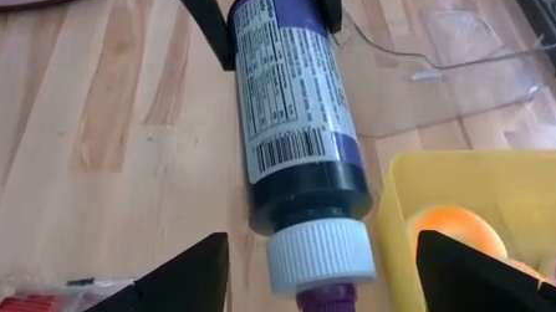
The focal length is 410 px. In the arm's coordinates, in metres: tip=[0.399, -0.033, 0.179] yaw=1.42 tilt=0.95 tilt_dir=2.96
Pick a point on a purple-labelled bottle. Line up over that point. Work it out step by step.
Purple-labelled bottle: at (305, 174)
Going straight down, the gripper lands at: (334, 253)
Gap right in the picture ≈ -0.009 m
Gap up in the picture ≈ 0.013 m
Picture right, in the arm's axes = (cos(yaw), sin(yaw)) = (cos(1.42), sin(1.42)) = (0.150, 0.989)
Picture up, in the arm's axes = (-sin(yaw), cos(yaw)) = (-0.989, 0.150)
Move = gap right × picture right + gap up × picture up = -0.009 × (0.150, 0.989) + 0.013 × (-0.989, 0.150) = (-0.014, -0.007) m
New position = tip + move = (0.399, -0.033) + (-0.014, -0.007) = (0.385, -0.040) m
Distance to move = √((-0.014)² + (-0.007)²) = 0.016 m
Lined up before moving (within 0.02 m)? 0.016 < 0.02, so yes
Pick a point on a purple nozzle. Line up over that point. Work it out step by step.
Purple nozzle: at (325, 301)
Going straight down, the gripper lands at: (334, 253)
Gap right in the picture ≈ -0.004 m
Gap up in the picture ≈ -0.015 m
Picture right, in the arm's axes = (cos(yaw), sin(yaw)) = (cos(1.42), sin(1.42)) = (0.150, 0.989)
Picture up, in the arm's axes = (-sin(yaw), cos(yaw)) = (-0.989, 0.150)
Move = gap right × picture right + gap up × picture up = -0.004 × (0.150, 0.989) + (-0.015) × (-0.989, 0.150) = (0.014, -0.006) m
New position = tip + move = (0.399, -0.033) + (0.014, -0.006) = (0.413, -0.039) m
Distance to move = √(0.014² + (-0.006)²) = 0.015 m
Lined up before moving (within 0.02 m)? 0.015 < 0.02, so yes
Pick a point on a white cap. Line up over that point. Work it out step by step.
White cap: at (319, 254)
Going straight down, the gripper lands at: (334, 253)
Gap right in the picture ≈ -0.005 m
Gap up in the picture ≈ -0.006 m
Picture right, in the arm's axes = (cos(yaw), sin(yaw)) = (cos(1.42), sin(1.42)) = (0.150, 0.989)
Picture up, in the arm's axes = (-sin(yaw), cos(yaw)) = (-0.989, 0.150)
Move = gap right × picture right + gap up × picture up = -0.005 × (0.150, 0.989) + (-0.006) × (-0.989, 0.150) = (0.005, -0.006) m
New position = tip + move = (0.399, -0.033) + (0.005, -0.006) = (0.404, -0.039) m
Distance to move = √(0.005² + (-0.006)²) = 0.008 m
Lined up before moving (within 0.02 m)? 0.008 < 0.02, so yes
